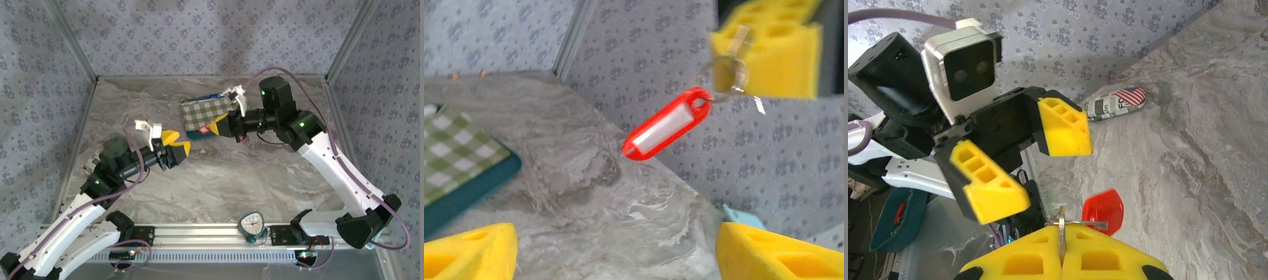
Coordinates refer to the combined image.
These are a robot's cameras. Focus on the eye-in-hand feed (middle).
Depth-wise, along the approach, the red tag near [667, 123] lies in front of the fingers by 52mm.
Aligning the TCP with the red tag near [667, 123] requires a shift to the right.
